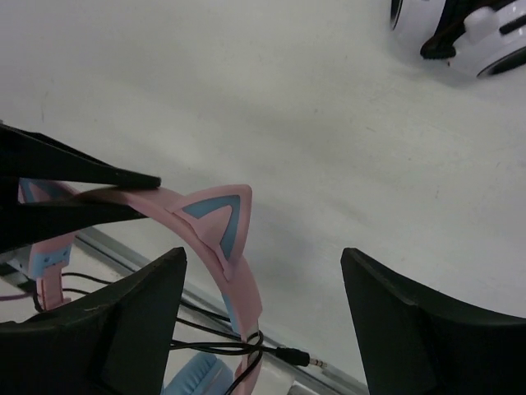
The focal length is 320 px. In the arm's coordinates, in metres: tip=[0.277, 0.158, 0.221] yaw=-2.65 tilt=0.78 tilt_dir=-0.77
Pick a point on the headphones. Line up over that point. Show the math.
Headphones: pixel (477, 34)
Going straight down, the gripper lands at: (323, 199)
Offset right in the image ≈ 0.125 m
Offset up in the image ≈ 0.136 m
Image right, in the arm's axes = (cos(yaw), sin(yaw)) = (cos(-2.65), sin(-2.65)) = (-0.882, -0.472)
Image up, in the arm's axes = (-sin(yaw), cos(yaw)) = (0.472, -0.882)
Move = offset right · image right + offset up · image up = 0.125 · (-0.882, -0.472) + 0.136 · (0.472, -0.882) = (-0.046, -0.179) m
New position = tip + move = (0.277, 0.158) + (-0.046, -0.179) = (0.231, -0.021) m
Distance to move = √((-0.046)² + (-0.179)²) = 0.185 m
Lined up to begin with (within 0.02 m)? 0.185 ≥ 0.02, so no
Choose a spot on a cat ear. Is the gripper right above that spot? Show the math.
Cat ear: pixel (216, 211)
Going straight down, the gripper lands at: (323, 199)
Offset right in the image ≈ -0.031 m
Offset up in the image ≈ 0.014 m (measured parallel to the ground, though from here the point appears below the landing spot)
Image right, in the arm's axes = (cos(yaw), sin(yaw)) = (cos(-2.65), sin(-2.65)) = (-0.882, -0.472)
Image up, in the arm's axes = (-sin(yaw), cos(yaw)) = (0.472, -0.882)
Move = offset right · image right + offset up · image up = -0.031 · (-0.882, -0.472) + 0.014 · (0.472, -0.882) = (0.034, 0.002) m
New position = tip + move = (0.277, 0.158) + (0.034, 0.002) = (0.311, 0.160) m
Distance to move = √(0.034² + 0.002²) = 0.034 m
Lined up (within 0.02 m)? 0.034 ≥ 0.02, so no
